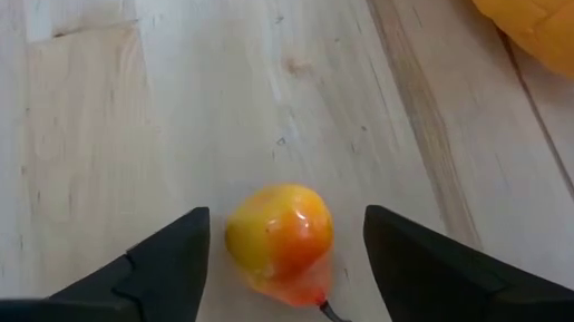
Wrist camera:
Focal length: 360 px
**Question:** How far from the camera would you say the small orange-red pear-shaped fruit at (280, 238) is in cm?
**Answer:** 9.2

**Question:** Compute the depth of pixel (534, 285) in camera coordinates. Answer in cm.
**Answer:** 6.4

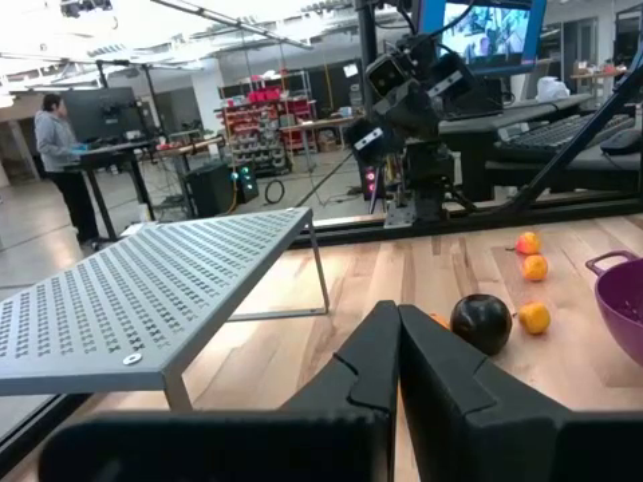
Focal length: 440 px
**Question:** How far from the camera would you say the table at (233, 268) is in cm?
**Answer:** 35.9

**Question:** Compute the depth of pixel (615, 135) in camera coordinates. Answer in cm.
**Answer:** 73.5

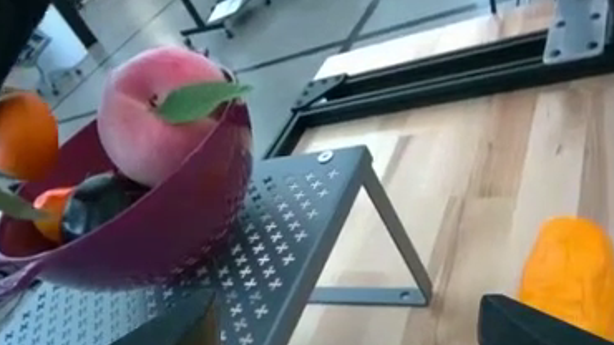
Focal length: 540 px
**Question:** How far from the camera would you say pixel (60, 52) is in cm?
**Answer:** 544.9

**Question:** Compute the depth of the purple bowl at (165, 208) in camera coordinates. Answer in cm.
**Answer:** 22.8

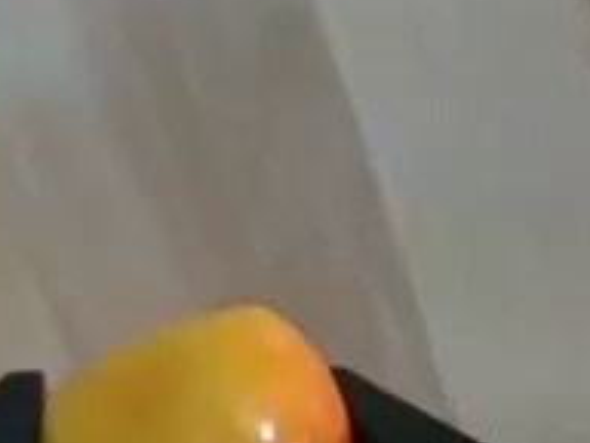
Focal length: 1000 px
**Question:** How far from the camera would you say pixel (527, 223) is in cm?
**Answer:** 13.1

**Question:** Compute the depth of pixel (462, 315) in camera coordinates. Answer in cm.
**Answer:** 13.1

